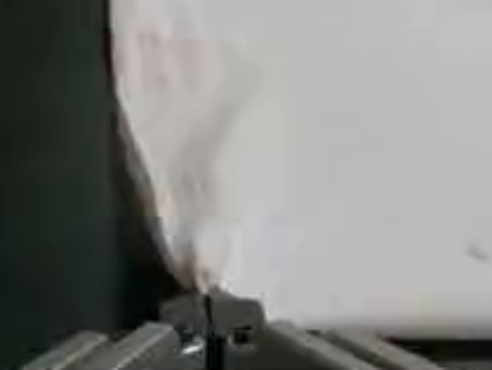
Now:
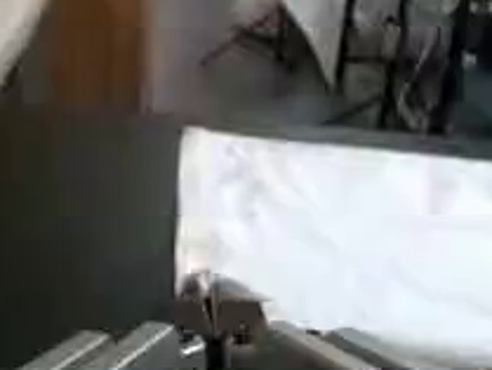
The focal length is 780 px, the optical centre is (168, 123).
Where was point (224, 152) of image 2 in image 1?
out of view
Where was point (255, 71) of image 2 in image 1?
out of view
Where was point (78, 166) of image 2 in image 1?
out of view
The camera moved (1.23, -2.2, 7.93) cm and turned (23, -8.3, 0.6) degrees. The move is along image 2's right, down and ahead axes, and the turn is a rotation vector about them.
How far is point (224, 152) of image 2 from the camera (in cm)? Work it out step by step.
Same point in image 1: out of view, so can't triangulate
Depth ≈ 51.9 cm
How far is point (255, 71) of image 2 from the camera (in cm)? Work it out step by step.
Same point in image 1: out of view, so can't triangulate
Depth ≈ 365.3 cm
